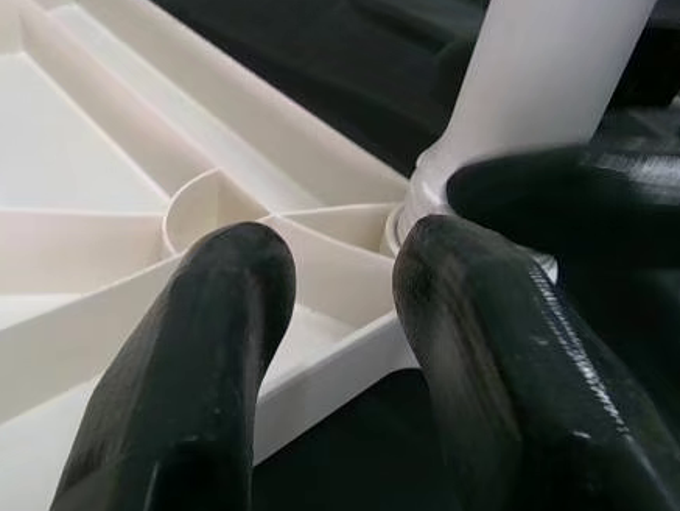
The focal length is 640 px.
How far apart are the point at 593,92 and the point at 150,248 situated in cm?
13.1

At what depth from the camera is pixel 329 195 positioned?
23.7 cm

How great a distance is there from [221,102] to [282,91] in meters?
0.059

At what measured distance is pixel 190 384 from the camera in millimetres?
61

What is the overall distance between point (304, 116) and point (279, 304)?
0.166 m

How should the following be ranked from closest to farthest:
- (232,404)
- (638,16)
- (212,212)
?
(232,404), (638,16), (212,212)

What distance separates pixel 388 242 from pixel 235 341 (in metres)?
0.134

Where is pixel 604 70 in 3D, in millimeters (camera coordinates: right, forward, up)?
(64, 155, 45)

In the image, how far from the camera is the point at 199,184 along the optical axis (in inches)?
8.36

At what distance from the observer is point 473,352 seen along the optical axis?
0.225ft

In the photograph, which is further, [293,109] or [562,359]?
[293,109]

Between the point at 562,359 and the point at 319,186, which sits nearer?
the point at 562,359

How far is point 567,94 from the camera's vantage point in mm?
157

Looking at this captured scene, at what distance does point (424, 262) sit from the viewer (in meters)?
0.089

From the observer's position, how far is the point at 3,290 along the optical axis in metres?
0.186

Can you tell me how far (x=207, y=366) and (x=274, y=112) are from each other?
20.1 cm

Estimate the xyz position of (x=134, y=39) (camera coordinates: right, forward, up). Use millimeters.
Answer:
(-105, 307, 110)

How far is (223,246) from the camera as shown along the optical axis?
83 mm

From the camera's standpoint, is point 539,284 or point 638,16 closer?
point 539,284

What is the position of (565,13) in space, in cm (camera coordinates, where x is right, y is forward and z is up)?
(5.2, 14.8, 5.7)

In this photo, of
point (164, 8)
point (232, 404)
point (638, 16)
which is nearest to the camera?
point (232, 404)

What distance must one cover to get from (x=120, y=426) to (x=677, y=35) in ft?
0.636

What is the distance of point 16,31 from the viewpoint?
29.1 cm
